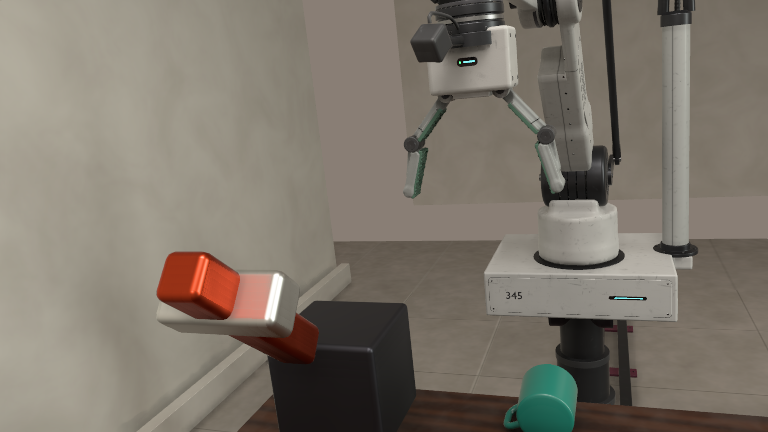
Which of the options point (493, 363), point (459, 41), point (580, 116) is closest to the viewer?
point (459, 41)

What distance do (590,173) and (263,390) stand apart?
2.05 meters

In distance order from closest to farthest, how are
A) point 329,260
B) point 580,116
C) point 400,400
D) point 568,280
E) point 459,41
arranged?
point 459,41, point 400,400, point 580,116, point 568,280, point 329,260

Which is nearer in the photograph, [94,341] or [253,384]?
[94,341]

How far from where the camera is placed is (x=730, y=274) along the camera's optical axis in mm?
3599

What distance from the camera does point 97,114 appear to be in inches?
90.14

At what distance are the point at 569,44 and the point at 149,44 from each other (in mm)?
2027

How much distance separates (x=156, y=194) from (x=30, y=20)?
0.80m

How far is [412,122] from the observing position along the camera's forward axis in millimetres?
6046

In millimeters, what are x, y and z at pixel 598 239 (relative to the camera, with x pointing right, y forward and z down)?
(443, 1284, 49)

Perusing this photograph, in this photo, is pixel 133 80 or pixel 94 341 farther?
pixel 133 80

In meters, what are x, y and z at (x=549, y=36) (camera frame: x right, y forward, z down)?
(1.449, 5.440, -1.572)

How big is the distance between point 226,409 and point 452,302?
4.812 feet

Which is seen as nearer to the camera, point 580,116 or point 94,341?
point 580,116

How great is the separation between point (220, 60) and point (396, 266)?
77.92 inches

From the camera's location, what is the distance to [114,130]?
2366mm

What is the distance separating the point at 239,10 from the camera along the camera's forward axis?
3188 millimetres

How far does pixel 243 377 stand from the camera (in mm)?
2940

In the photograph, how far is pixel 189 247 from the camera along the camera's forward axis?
109.14 inches

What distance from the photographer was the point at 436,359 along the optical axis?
9.693 ft

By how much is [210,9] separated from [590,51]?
357.6 centimetres

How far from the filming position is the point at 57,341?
6.905 feet

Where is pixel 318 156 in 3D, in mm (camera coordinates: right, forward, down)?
(-424, 4017, -385)
